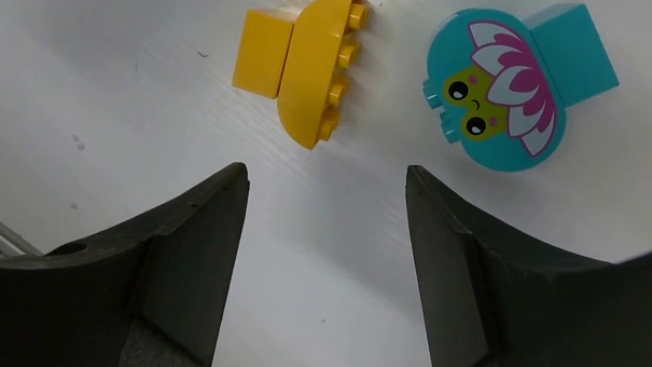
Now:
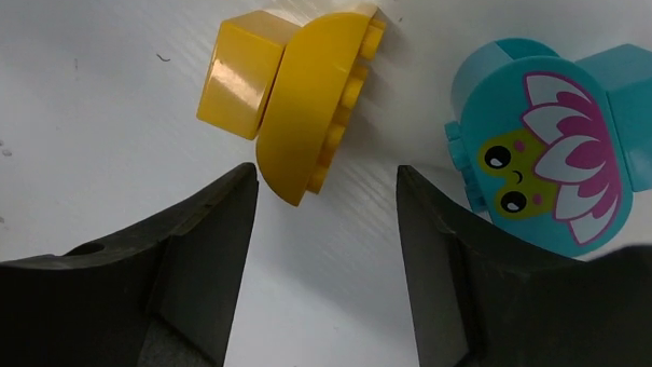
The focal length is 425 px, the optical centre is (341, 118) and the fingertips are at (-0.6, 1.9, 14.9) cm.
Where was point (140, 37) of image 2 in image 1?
[185, 39]
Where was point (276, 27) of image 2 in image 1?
[287, 15]
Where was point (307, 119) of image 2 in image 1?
[313, 78]
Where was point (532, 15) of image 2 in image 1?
out of view
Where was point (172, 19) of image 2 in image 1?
[210, 24]
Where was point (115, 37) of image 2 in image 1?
[166, 41]
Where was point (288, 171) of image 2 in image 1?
[301, 120]
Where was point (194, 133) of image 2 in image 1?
[229, 113]
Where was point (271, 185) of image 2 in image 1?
[290, 134]
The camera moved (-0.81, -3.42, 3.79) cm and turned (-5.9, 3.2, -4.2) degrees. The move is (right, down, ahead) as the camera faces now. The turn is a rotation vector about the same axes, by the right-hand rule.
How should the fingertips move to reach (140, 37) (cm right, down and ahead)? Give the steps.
Match in image 1: (185, 39)
Lens distortion: small
Without the rotation = (185, 39) rotated by (5.9, -3.2, 4.2) degrees = (161, -22)
Shift in y = -22 - 37 = -59 px
Pixels from centre = -22 - 118 = -140 px
Depth = (focal length * move down - pixels from centre * move ahead) / shift = (425 * (-3.42) - (-140) * 3.79) / (-59) = (-1453.5 - (-530.6)) / (-59) = -922.9 / (-59) = 15.6 cm
Right of the camera = (x - centre x) * depth / focal length = (140 - 341) * 15.6 / 425 = -7.4 cm
Down from the camera = (y - centre y) * depth / focal length = (37 - 118) * 15.6 / 425 = -3.0 cm
Offset = (right, down, depth) - fingertips = (-7.4, -3.0, 15.6) - (-0.6, 1.9, 14.9) = (-6.8, -4.9, 0.7) cm
Between the fingers? no
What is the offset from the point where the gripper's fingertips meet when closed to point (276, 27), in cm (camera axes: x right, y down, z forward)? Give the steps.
Match in image 1: (287, 15)
Lens distortion: small
Without the rotation = (287, 15) rotated by (5.9, -3.2, 4.2) degrees = (270, -39)
Shift in y = -39 - 27 = -66 px
Pixels from centre = -39 - 118 = -157 px
Depth = (focal length * move down - pixels from centre * move ahead) / shift = (425 * (-3.42) - (-157) * 3.79) / (-66) = (-1453.5 - (-595.03)) / (-66) = -858.47 / (-66) = 13.0 cm
Right of the camera = (x - centre x) * depth / focal length = (276 - 341) * 13.0 / 425 = -2.0 cm
Down from the camera = (y - centre y) * depth / focal length = (27 - 118) * 13.0 / 425 = -2.8 cm
Offset = (right, down, depth) - fingertips = (-2.0, -2.8, 13.0) - (-0.6, 1.9, 14.9) = (-1.4, -4.7, -1.9) cm
Between the fingers? no
